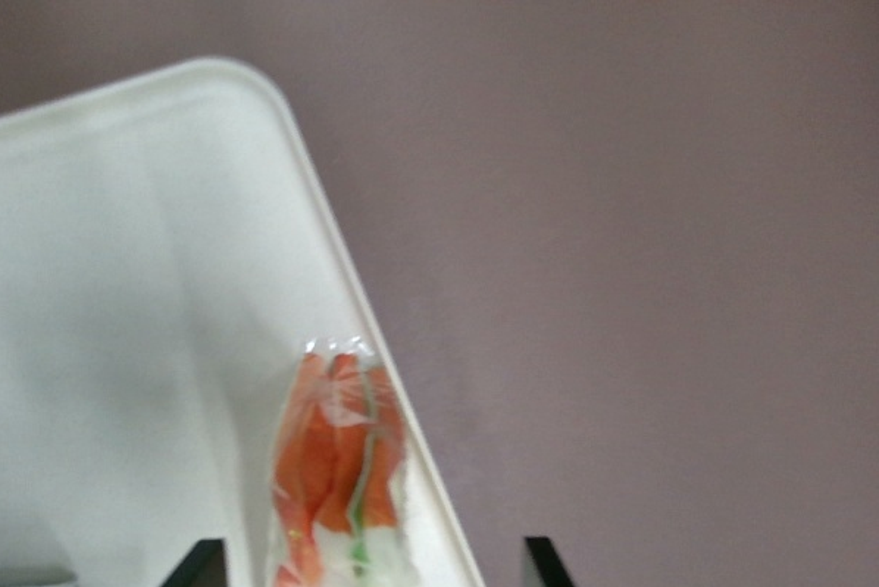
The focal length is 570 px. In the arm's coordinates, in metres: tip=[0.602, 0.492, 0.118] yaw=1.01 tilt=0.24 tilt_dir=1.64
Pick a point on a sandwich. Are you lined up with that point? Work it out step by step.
Sandwich: at (337, 500)
Going straight down, the gripper lands at: (369, 522)
Gap right in the picture: about -0.010 m
Gap up in the picture: about 0.007 m
Picture right, in the arm's axes = (cos(yaw), sin(yaw)) = (cos(1.01), sin(1.01)) = (0.532, 0.847)
Picture up, in the arm's axes = (-sin(yaw), cos(yaw)) = (-0.847, 0.532)
Move = gap right * picture right + gap up * picture up = -0.010 * (0.532, 0.847) + 0.007 * (-0.847, 0.532) = (-0.011, -0.005) m
Target = tip + move = (0.602, 0.492) + (-0.011, -0.005) = (0.591, 0.487) m
Length of the move = sqrt((-0.011)^2 + (-0.005)^2) = 0.012 m
Lined up (within 0.02 m)? 0.012 < 0.02, so yes
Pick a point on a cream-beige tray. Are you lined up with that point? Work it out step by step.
Cream-beige tray: at (85, 294)
Going straight down, the gripper lands at: (369, 522)
Gap right in the picture: about -0.116 m
Gap up in the picture: about 0.084 m
Picture right, in the arm's axes = (cos(yaw), sin(yaw)) = (cos(1.01), sin(1.01)) = (0.532, 0.847)
Picture up, in the arm's axes = (-sin(yaw), cos(yaw)) = (-0.847, 0.532)
Move = gap right * picture right + gap up * picture up = -0.116 * (0.532, 0.847) + 0.084 * (-0.847, 0.532) = (-0.133, -0.054) m
Target = tip + move = (0.602, 0.492) + (-0.133, -0.054) = (0.469, 0.438) m
Length of the move = sqrt((-0.133)^2 + (-0.054)^2) = 0.144 m
Lined up (within 0.02 m)? 0.144 >= 0.02, so no
